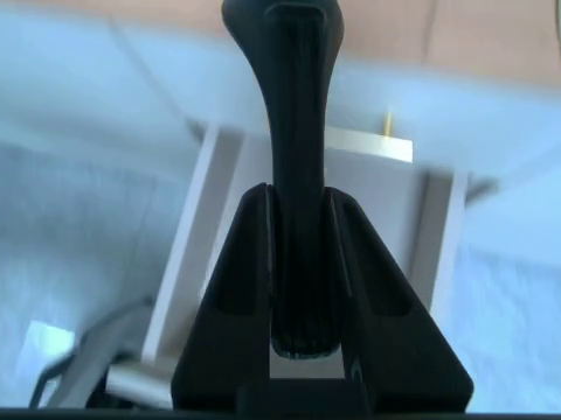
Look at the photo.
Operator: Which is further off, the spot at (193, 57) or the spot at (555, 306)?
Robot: spot at (555, 306)
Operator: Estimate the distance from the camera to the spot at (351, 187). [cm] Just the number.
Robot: 64.9
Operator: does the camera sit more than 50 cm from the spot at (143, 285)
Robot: yes
